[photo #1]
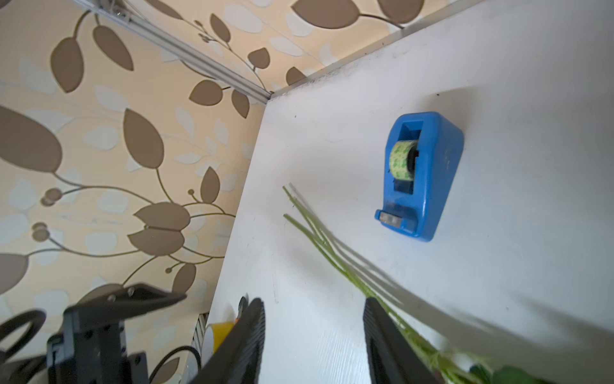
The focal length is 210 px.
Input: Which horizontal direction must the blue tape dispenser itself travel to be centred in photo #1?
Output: left
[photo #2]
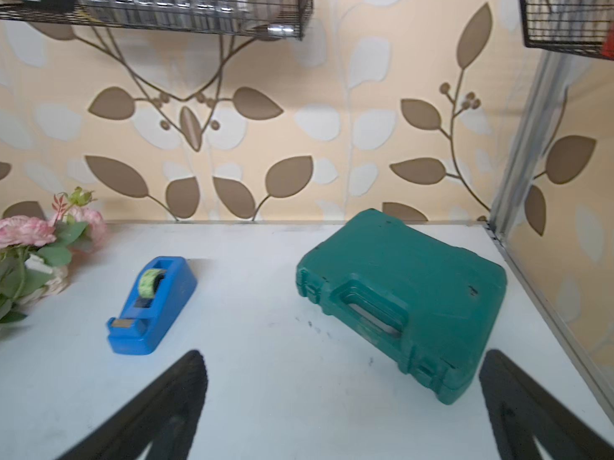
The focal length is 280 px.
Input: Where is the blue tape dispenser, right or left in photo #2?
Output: left
